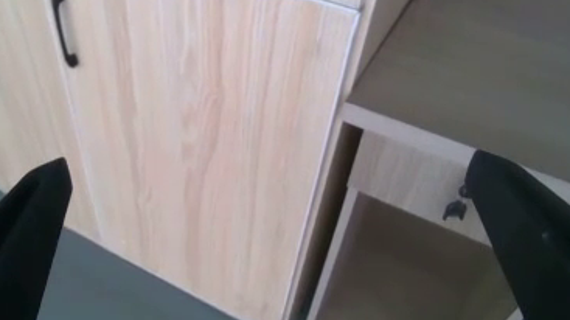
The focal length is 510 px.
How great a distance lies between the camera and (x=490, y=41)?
2.339ft

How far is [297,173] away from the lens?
707mm

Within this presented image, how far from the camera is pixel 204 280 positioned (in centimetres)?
102.7

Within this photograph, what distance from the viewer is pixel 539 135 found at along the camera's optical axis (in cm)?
59.5

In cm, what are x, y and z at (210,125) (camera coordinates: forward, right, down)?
(72.5, -10.7, -4.7)

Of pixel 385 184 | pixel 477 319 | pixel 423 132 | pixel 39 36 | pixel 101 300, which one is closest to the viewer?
pixel 423 132

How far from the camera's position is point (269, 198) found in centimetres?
76.9

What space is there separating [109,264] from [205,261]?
1.134 ft

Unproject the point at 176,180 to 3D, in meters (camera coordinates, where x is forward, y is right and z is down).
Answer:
(0.850, -0.185, 0.038)

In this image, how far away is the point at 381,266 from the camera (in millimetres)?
1108

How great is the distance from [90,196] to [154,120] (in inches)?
14.25

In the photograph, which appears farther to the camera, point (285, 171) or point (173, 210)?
point (173, 210)

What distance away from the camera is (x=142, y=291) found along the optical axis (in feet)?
3.76

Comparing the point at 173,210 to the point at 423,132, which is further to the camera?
the point at 173,210

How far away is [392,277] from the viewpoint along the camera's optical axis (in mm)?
1094

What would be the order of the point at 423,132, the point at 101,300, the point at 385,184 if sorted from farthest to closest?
the point at 101,300
the point at 385,184
the point at 423,132

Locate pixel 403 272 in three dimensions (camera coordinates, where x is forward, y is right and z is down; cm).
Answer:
(110.3, 24.5, 24.1)

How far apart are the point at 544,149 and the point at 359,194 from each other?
0.758 ft

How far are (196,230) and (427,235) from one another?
540mm

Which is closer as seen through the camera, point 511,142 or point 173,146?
point 511,142

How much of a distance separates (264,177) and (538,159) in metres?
0.34

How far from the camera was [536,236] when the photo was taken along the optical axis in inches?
4.23

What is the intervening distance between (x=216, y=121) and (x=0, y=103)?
0.54 m
